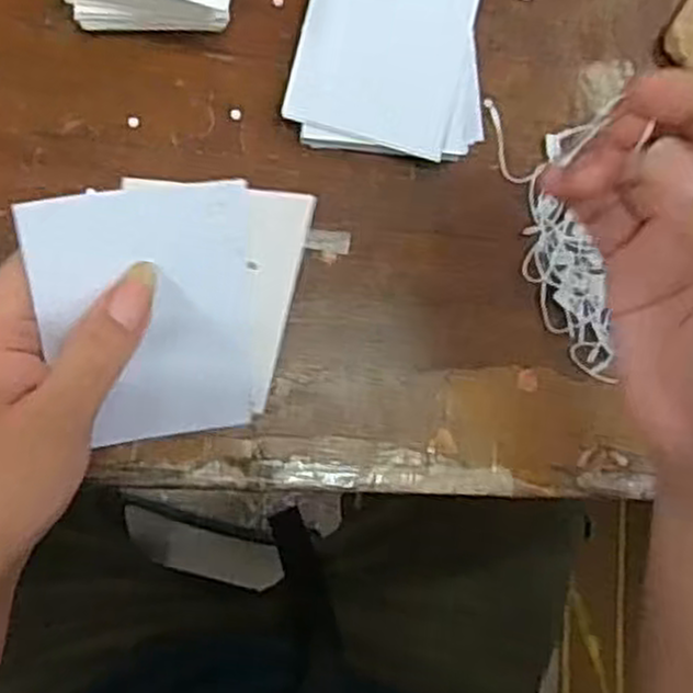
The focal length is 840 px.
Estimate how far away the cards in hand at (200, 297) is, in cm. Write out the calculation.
Edge pixels: (11, 210), (314, 210)
Actual size ~ 10.3 cm
Size in pixels = 314 - 11 = 303 px
Distance from the camera = focal length * actual size / size in pixels = 840 * 10.3 / 303 = 28.6 cm
